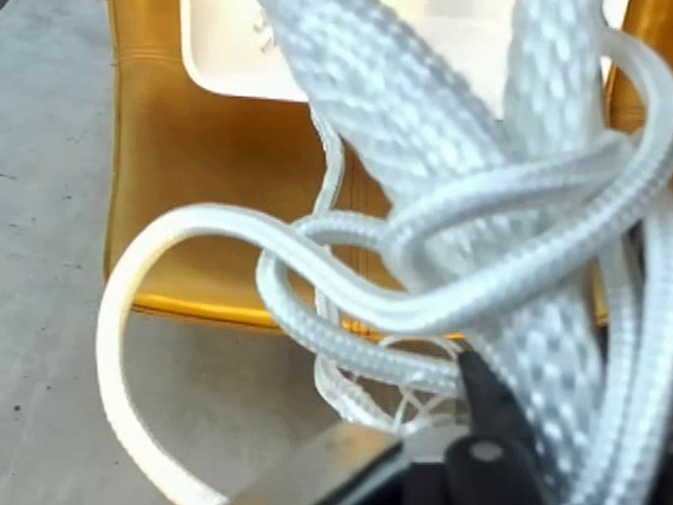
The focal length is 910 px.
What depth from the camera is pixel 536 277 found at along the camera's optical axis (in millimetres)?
139

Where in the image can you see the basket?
(236,34)

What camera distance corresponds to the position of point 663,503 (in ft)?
0.402

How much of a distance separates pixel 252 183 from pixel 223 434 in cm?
20.7

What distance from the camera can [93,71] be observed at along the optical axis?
134.7 cm

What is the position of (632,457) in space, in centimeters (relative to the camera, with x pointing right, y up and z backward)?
(4.4, -3.0, -13.0)

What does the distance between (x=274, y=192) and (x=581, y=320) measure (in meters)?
0.566

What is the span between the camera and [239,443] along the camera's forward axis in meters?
0.737

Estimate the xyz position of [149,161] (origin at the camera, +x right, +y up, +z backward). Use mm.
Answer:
(-143, 68, -713)

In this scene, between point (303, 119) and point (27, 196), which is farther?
point (27, 196)

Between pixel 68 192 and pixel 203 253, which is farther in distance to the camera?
pixel 68 192

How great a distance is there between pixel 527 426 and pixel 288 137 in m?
0.630

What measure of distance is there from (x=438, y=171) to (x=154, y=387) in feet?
2.158

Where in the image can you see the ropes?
(448,133)

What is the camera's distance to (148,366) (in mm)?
790

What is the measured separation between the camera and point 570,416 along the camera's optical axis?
13.8 centimetres

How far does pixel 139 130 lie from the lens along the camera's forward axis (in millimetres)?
741

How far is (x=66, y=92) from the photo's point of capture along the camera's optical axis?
126.6 cm

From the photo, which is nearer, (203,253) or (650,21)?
(203,253)
